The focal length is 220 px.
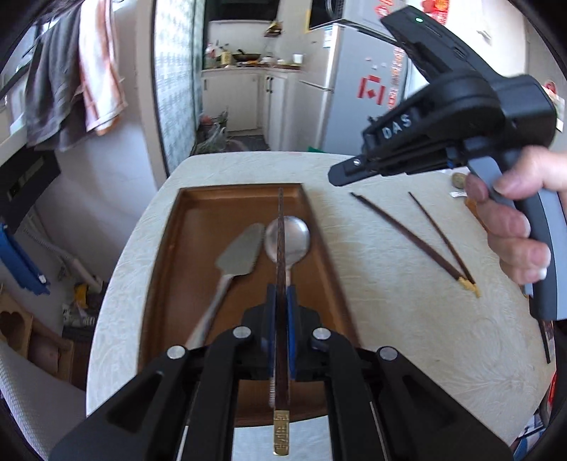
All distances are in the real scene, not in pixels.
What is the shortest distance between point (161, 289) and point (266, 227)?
144 mm

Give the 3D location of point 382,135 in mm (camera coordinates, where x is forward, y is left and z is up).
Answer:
(103, -56, 55)

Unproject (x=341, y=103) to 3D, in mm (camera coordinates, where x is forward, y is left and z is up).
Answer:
(793, -260, 567)

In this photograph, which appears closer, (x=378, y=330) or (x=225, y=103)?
(x=378, y=330)

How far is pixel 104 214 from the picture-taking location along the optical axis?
2.135 ft

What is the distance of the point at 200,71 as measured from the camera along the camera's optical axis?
1.492m

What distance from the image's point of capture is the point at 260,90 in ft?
5.777

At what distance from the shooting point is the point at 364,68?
67.5 centimetres

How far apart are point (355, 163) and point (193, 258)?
7.35 inches

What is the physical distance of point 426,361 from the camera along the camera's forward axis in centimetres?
15.9

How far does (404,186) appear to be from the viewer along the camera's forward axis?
0.408 meters

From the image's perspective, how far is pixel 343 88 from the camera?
741mm

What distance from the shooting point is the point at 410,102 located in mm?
77

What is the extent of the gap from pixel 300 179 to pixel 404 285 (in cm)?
25.0

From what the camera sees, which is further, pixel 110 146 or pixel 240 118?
pixel 240 118

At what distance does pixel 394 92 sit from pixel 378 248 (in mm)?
934

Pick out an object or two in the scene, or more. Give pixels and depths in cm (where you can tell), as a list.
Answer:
- flat butter knife (237, 255): 21.9 cm
- dark chopstick (281, 241)
- brown wooden tray (198, 227): 25.8 cm
- fridge (354, 89): 74.8 cm
- table (390, 319): 19.7 cm
- metal spoon (298, 234): 23.9 cm

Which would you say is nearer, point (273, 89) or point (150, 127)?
point (150, 127)
